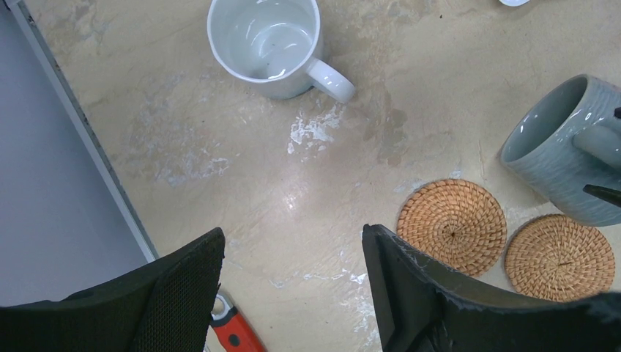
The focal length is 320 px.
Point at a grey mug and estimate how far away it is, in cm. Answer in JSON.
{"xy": [562, 147], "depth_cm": 22.7}
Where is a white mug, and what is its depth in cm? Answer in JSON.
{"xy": [263, 32], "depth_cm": 31.9}
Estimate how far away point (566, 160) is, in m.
0.229
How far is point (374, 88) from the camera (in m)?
0.317
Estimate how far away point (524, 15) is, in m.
0.300
